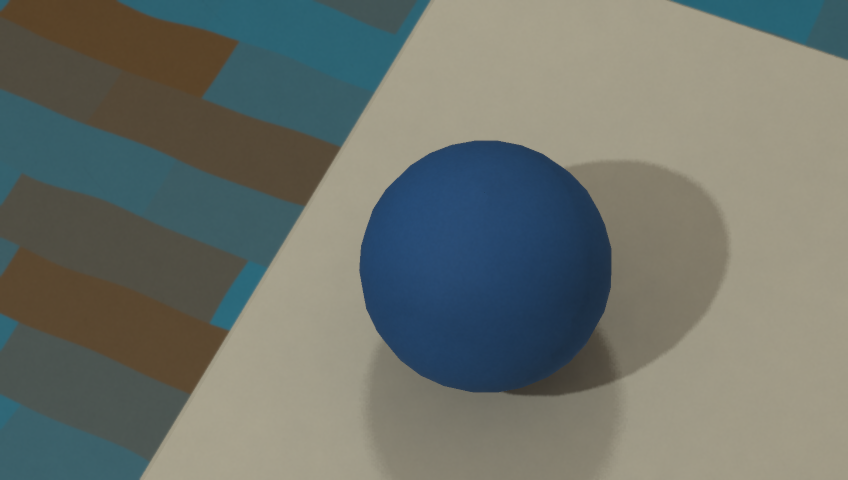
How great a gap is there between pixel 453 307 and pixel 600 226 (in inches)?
1.87

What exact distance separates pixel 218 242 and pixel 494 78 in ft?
3.133

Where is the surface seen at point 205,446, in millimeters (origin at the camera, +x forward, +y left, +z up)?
(551, 59, -56)

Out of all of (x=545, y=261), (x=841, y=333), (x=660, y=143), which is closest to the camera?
(x=545, y=261)

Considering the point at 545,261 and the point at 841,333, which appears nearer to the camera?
the point at 545,261

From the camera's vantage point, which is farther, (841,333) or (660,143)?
(660,143)

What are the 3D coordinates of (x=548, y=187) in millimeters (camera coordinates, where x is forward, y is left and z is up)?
(515, -32, 13)

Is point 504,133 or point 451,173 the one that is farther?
point 504,133

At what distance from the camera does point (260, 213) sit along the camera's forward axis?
5.116ft

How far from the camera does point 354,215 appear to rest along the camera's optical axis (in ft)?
1.929

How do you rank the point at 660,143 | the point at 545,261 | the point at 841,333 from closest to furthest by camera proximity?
the point at 545,261 → the point at 841,333 → the point at 660,143

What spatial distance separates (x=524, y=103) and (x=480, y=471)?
121 millimetres

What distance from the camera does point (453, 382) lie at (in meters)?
0.525

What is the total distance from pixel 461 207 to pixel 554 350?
1.75 inches

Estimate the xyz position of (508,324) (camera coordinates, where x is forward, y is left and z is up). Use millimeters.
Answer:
(507, -21, -21)

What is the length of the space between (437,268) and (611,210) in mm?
94

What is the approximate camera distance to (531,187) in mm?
513

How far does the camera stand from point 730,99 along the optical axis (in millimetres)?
602

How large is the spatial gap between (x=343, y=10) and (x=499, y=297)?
1.176 meters

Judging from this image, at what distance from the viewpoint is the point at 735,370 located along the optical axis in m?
0.554

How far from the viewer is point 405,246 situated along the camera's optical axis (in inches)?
20.14

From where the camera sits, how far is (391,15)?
165.4 centimetres

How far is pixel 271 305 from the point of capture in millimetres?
573
